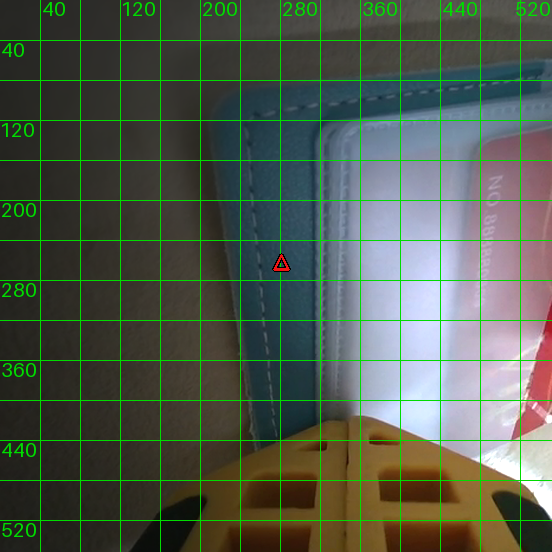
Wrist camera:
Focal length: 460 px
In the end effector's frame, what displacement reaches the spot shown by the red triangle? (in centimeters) 1.0cm to the left; 4.3cm up; 0.7cm back.
